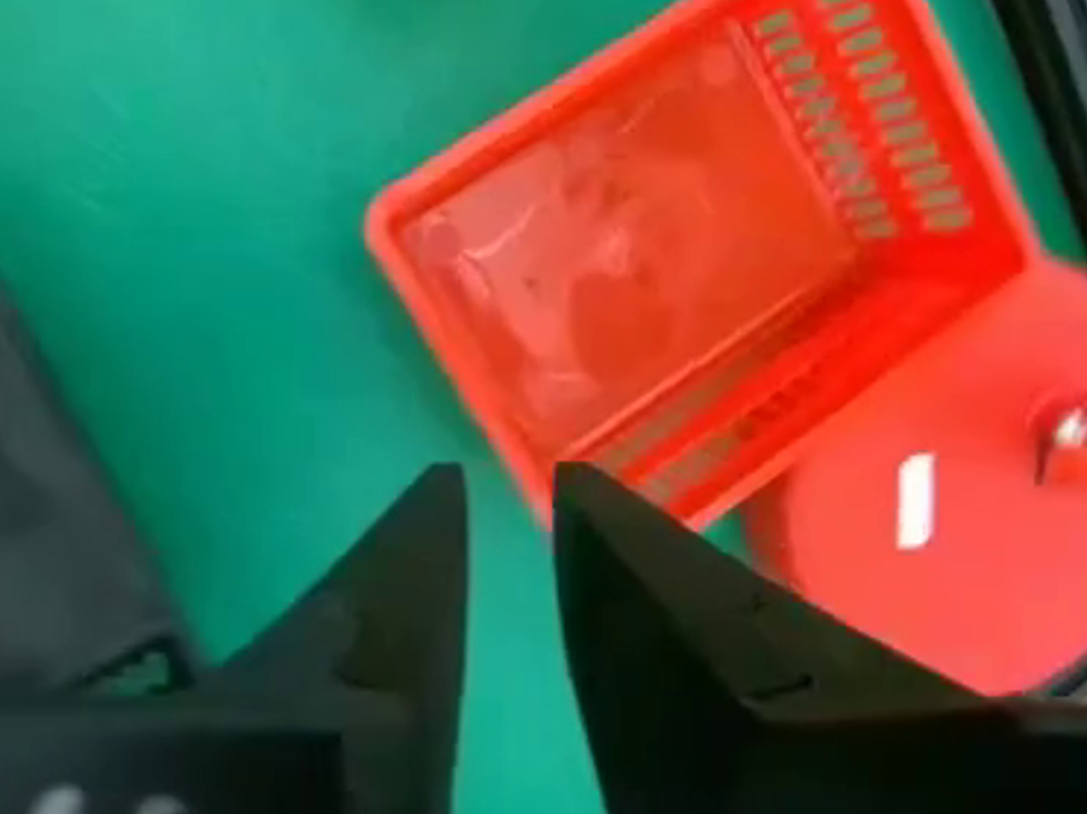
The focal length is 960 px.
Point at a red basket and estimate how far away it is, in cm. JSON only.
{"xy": [677, 257], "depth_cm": 27.5}
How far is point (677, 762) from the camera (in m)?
0.07
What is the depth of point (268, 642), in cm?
6.6
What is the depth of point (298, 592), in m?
0.27
